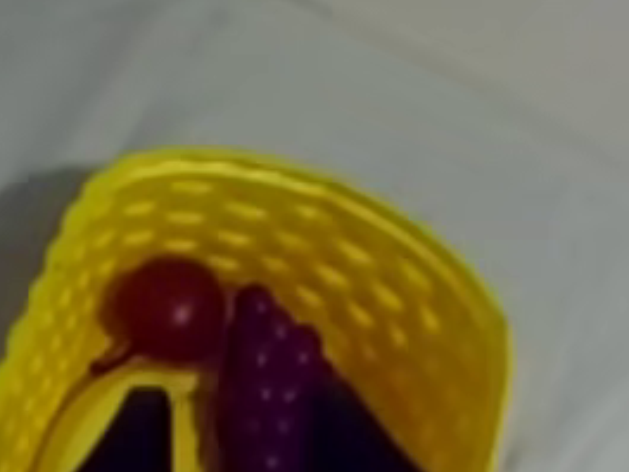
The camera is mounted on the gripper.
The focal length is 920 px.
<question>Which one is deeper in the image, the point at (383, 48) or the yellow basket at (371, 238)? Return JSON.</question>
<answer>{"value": "point at (383, 48)"}</answer>
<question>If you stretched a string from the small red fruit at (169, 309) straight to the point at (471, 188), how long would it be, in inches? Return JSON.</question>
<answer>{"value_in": 8.4}</answer>
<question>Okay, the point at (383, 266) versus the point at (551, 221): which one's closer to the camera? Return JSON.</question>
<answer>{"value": "point at (383, 266)"}</answer>
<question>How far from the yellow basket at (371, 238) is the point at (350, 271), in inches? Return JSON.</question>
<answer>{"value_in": 1.1}</answer>
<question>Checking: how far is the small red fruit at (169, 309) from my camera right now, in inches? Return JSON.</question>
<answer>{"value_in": 16.7}</answer>
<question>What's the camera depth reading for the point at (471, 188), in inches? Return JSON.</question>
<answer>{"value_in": 21.7}</answer>
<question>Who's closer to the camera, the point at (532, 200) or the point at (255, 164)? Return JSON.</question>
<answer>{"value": "point at (255, 164)"}</answer>
